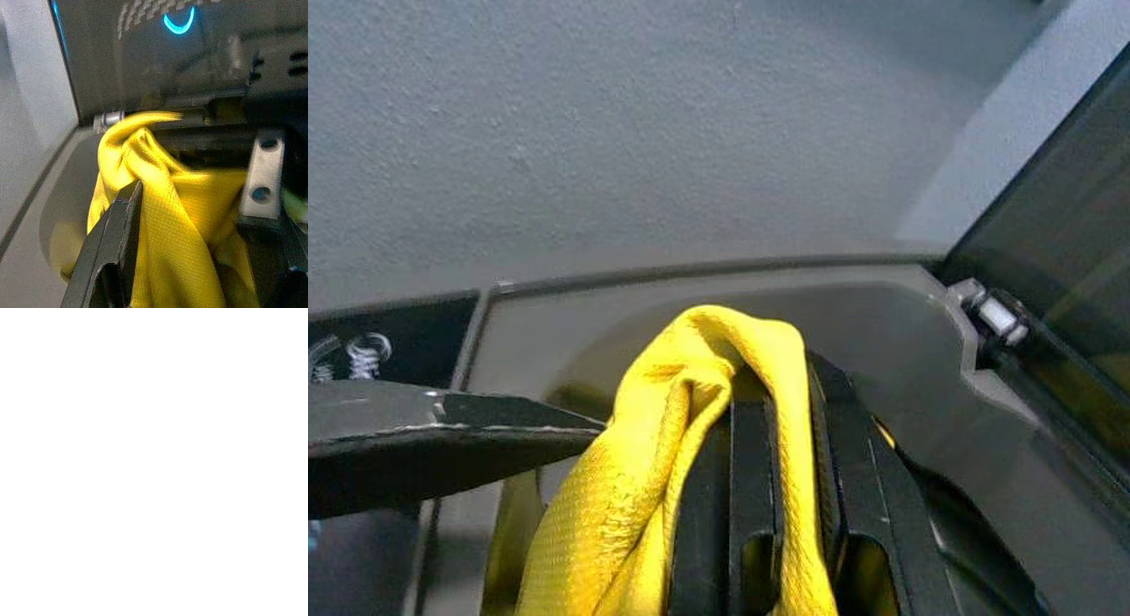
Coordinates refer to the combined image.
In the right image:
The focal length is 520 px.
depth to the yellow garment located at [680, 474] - 80 millimeters
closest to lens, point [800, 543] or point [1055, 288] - point [800, 543]
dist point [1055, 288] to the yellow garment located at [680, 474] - 264 millimeters
